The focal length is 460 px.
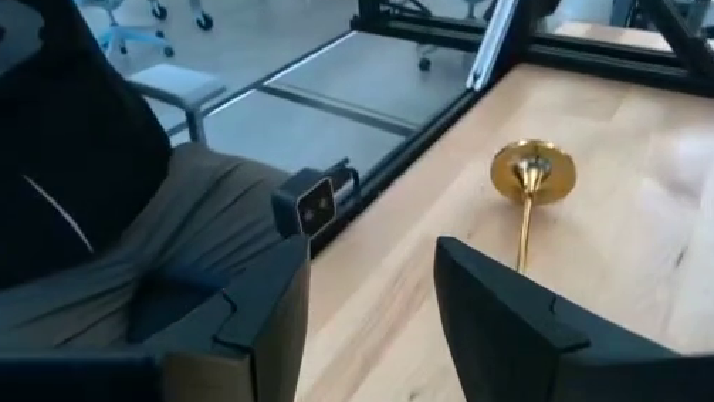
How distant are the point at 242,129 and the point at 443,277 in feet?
6.886

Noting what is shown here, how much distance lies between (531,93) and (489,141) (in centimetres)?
12.5

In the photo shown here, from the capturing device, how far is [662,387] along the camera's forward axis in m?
0.045

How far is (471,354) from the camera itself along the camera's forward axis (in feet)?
0.289

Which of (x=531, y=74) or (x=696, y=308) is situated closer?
(x=696, y=308)

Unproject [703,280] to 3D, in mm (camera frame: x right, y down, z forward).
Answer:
(244, 56, 339)

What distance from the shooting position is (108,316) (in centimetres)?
61.1

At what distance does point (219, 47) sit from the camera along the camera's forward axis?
9.528ft

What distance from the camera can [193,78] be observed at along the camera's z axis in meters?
0.814

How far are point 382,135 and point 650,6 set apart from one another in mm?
1481

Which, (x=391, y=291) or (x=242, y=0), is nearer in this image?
(x=391, y=291)

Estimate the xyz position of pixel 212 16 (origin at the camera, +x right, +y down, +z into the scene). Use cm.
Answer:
(-110.7, -140.9, 339.3)

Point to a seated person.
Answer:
[10,151]

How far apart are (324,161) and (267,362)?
1.804 metres

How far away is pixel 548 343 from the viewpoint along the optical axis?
64 millimetres

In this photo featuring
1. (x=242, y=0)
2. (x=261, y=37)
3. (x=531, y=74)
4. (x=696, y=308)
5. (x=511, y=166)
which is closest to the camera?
(x=696, y=308)

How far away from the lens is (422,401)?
11.07 inches

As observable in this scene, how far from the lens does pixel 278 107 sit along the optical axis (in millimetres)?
2233
